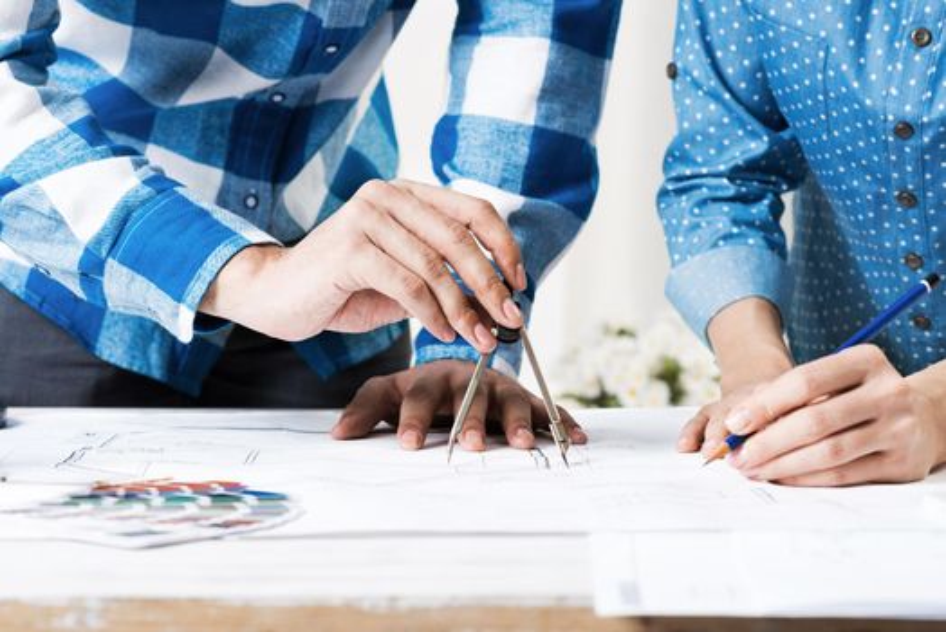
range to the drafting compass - 1044 mm
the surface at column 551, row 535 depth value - 854 mm
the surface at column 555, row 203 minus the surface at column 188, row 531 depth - 352 mm
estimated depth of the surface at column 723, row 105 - 1218 mm
